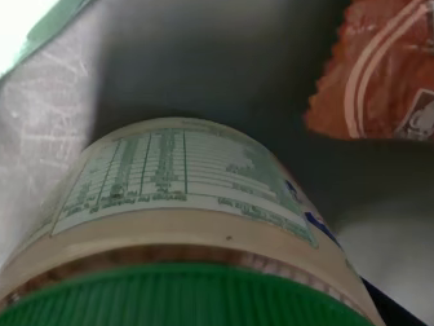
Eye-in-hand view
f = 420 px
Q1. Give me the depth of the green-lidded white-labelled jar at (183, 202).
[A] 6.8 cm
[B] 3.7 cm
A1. [A] 6.8 cm

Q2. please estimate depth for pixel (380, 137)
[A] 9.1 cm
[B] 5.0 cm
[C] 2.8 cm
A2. [A] 9.1 cm

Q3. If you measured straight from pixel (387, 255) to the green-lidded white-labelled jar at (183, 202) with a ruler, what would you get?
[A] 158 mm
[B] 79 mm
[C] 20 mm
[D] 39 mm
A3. [B] 79 mm

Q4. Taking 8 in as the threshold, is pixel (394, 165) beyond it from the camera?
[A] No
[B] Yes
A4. [A] No

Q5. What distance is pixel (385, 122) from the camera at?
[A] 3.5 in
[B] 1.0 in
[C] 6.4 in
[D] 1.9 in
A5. [A] 3.5 in

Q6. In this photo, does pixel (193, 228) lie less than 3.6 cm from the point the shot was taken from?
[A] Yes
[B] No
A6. [B] No

